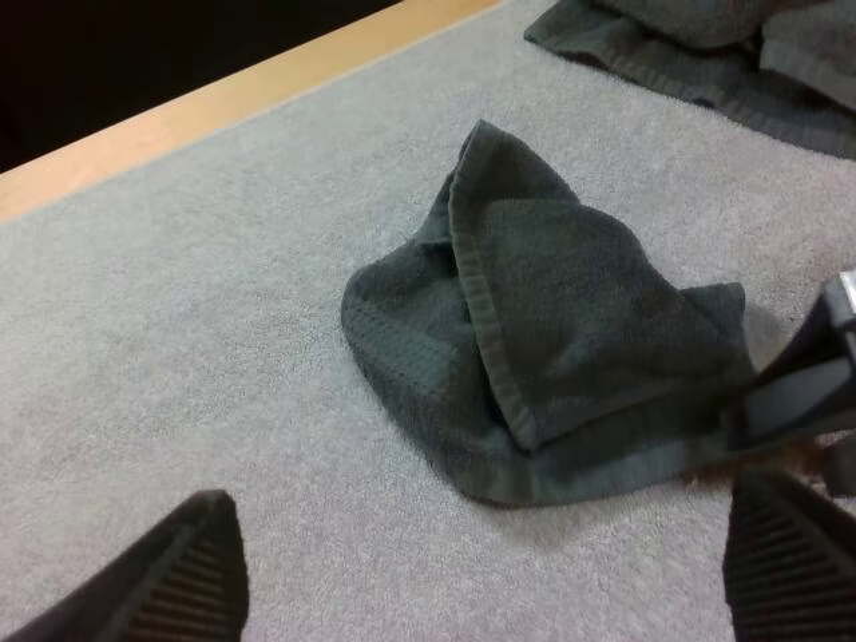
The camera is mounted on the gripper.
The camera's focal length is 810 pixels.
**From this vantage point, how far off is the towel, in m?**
0.398 meters.

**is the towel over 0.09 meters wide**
Yes.

